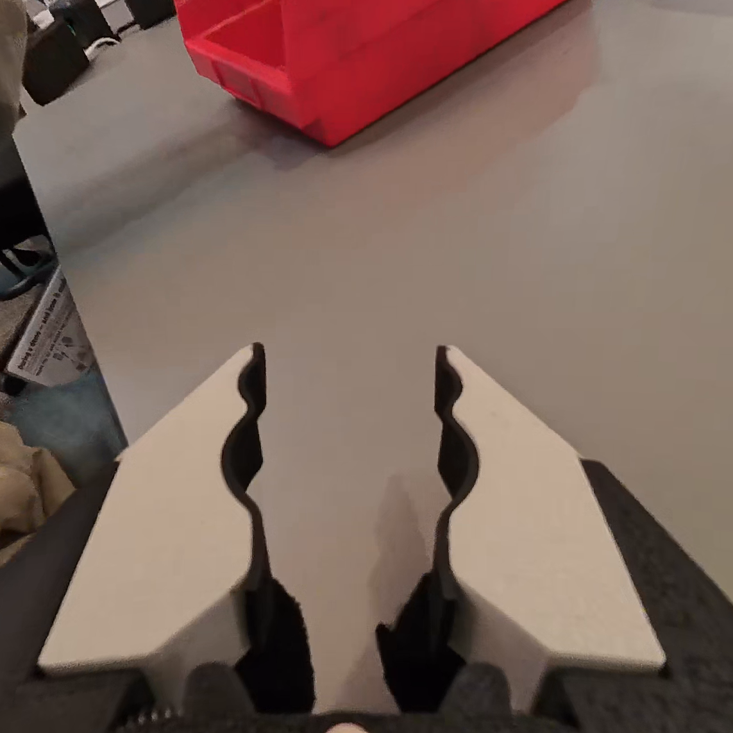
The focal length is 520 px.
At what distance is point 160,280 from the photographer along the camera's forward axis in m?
0.34

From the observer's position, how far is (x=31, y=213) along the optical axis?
1.11 m

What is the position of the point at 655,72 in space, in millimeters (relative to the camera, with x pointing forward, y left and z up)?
(346, -183, 183)

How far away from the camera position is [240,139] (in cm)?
45.0

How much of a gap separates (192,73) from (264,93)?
0.881 ft

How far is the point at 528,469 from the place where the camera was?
9.0 cm

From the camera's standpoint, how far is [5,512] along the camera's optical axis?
266 mm

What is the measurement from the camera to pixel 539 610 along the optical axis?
2.57 inches

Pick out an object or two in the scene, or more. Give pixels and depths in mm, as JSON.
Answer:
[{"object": "bare counter", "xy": [607, 286], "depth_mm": 243}, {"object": "red bin", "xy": [408, 6], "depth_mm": 363}]

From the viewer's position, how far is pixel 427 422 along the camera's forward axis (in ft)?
0.72

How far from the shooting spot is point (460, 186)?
0.32 m

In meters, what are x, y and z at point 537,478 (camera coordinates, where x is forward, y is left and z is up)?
(0.087, -0.029, -0.020)
